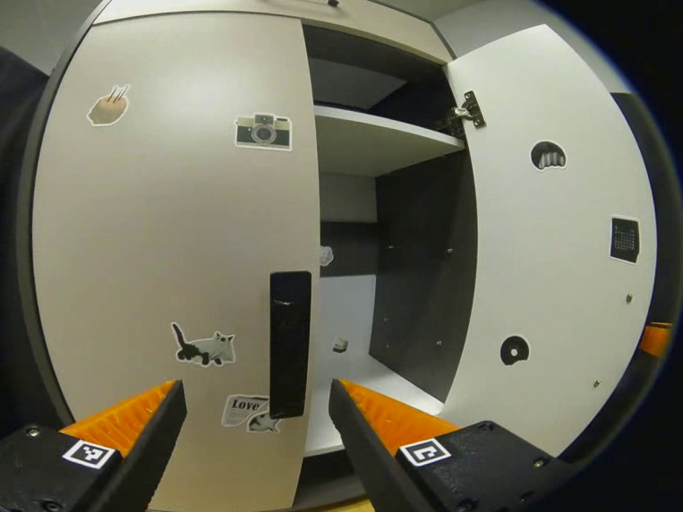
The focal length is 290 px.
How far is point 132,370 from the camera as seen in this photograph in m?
0.174

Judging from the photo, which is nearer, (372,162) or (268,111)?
(268,111)

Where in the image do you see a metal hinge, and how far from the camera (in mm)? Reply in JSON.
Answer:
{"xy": [465, 112], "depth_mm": 334}

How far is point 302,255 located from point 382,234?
1.276ft

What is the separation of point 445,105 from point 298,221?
0.343 meters

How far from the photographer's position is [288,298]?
0.634 ft

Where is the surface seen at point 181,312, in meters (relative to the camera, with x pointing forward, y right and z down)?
(0.192, -0.121, 0.051)

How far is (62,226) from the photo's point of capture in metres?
0.140

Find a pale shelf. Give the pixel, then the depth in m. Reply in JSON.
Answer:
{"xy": [378, 139], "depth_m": 0.357}

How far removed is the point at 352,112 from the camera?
0.296 meters

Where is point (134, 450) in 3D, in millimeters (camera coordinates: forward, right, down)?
(56, -62, 77)

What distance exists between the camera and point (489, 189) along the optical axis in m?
0.333

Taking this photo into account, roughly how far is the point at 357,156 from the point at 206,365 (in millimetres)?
397

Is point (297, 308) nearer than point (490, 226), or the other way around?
point (297, 308)

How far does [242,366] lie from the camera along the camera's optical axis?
0.217 metres

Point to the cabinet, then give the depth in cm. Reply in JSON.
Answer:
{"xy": [222, 201], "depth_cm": 20.1}

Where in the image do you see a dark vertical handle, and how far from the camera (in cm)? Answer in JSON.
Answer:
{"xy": [290, 343], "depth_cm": 19.7}

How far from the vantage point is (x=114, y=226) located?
0.163 meters

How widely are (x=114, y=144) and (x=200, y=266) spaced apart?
0.137 m

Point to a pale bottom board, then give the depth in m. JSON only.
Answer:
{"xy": [405, 389], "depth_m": 0.455}

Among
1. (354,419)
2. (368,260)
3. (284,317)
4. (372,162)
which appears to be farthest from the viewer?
(368,260)

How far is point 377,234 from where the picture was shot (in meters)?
0.617
